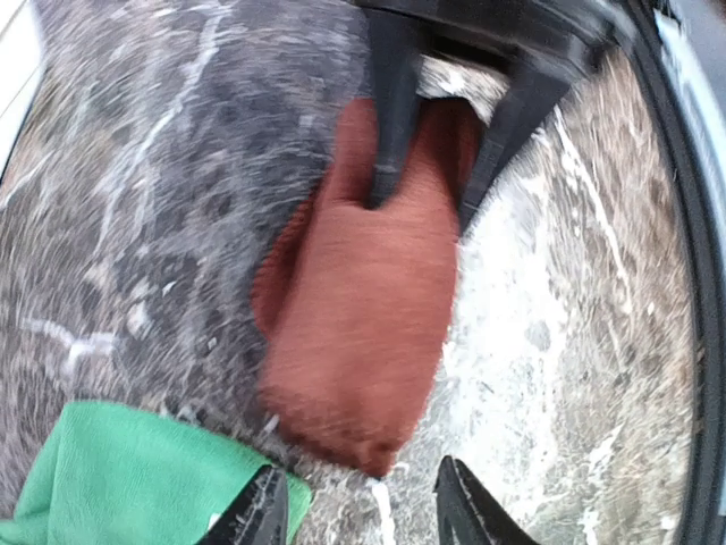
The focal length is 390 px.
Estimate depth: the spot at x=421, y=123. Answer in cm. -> 15 cm.
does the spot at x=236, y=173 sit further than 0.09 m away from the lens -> Yes.
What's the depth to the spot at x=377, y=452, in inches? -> 4 in.
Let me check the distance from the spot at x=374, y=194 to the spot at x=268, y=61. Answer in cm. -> 14 cm.
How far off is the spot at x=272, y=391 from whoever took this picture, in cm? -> 11 cm.
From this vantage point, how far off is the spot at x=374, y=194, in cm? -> 14 cm.
